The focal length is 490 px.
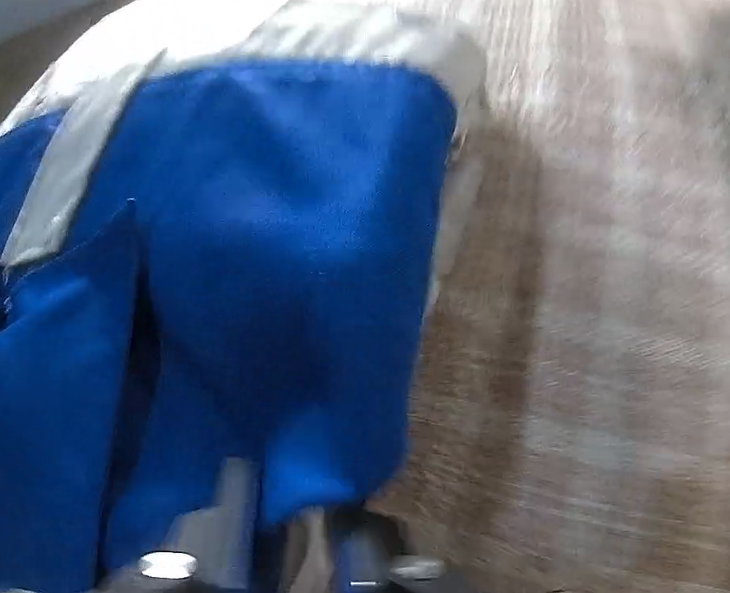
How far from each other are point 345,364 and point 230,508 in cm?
3.9

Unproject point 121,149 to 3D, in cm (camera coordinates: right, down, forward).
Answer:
(-9.2, -6.0, 17.0)

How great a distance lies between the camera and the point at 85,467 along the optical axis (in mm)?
130

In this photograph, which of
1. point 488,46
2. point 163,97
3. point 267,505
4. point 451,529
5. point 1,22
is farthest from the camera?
point 1,22

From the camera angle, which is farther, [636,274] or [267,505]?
[636,274]

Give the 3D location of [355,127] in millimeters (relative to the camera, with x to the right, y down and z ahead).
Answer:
(-1, -46, 130)

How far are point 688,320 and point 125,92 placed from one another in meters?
0.234

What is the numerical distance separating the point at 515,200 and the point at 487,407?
0.272 ft

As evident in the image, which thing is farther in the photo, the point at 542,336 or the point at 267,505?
the point at 542,336

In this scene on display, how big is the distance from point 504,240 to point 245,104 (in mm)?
103

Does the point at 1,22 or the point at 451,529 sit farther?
the point at 1,22

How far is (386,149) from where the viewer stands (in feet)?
0.402

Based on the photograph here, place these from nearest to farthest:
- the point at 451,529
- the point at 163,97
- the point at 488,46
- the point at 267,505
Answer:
the point at 267,505 < the point at 451,529 < the point at 163,97 < the point at 488,46

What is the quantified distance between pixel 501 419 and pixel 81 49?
24.18 inches

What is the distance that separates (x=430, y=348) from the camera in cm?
16.5

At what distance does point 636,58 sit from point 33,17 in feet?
8.287

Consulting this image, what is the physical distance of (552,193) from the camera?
18.3cm

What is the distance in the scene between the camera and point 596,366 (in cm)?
14.5

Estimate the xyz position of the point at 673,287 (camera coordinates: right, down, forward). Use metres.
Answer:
(0.109, -0.006, 0.149)

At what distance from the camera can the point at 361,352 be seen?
0.104 meters

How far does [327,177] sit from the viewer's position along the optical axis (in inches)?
4.86

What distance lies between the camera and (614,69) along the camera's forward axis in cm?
21.0

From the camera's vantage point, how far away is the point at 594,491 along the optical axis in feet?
0.410
